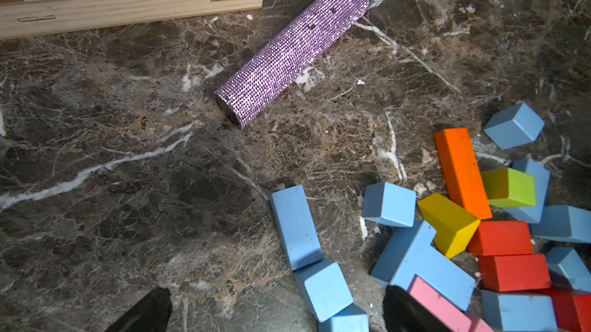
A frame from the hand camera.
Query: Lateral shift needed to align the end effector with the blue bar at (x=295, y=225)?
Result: right: 19 millimetres
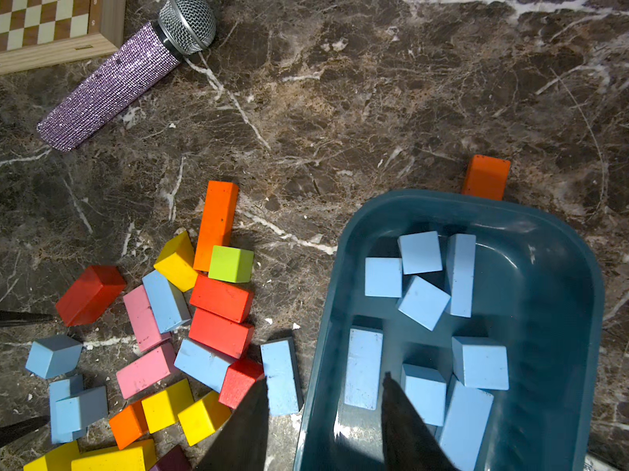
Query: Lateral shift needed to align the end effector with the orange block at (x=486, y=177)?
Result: right: 140 millimetres
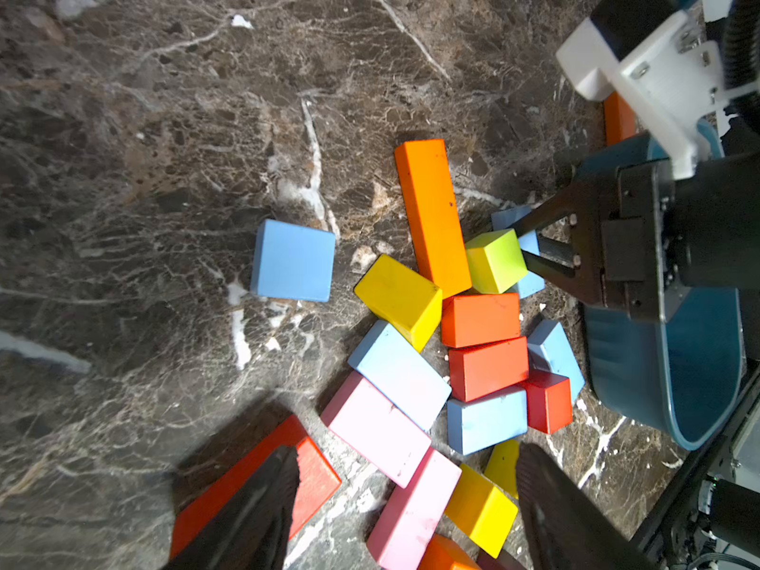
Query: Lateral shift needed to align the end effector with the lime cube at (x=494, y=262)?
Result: right: 56 millimetres
